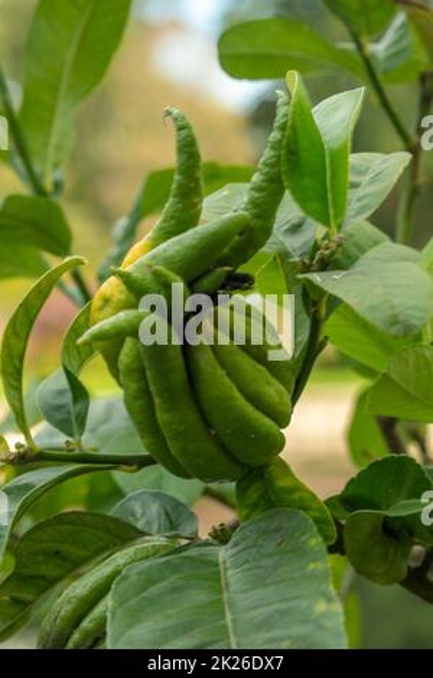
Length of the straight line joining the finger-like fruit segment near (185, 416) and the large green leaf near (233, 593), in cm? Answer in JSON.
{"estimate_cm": 7.0}

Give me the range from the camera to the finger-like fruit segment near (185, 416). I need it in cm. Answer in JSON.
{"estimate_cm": 65.1}

